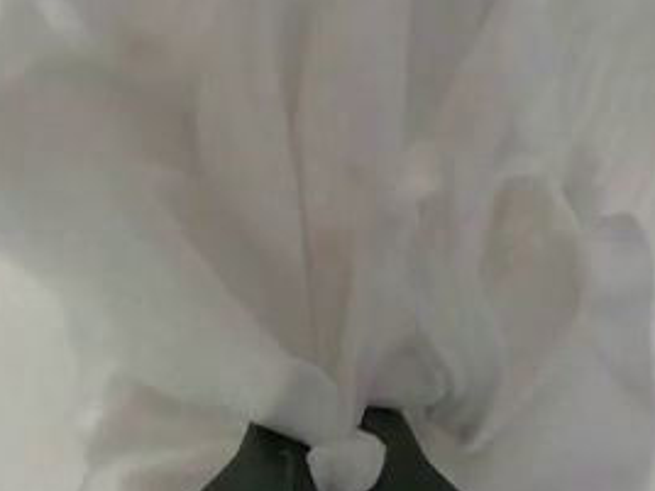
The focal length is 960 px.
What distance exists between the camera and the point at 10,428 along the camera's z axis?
26.8cm

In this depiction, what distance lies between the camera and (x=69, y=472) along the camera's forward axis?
27.2 centimetres

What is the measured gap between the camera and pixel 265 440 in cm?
11.7

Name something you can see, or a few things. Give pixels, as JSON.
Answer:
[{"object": "bunched white garment", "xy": [289, 147]}]

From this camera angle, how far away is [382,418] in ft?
0.414
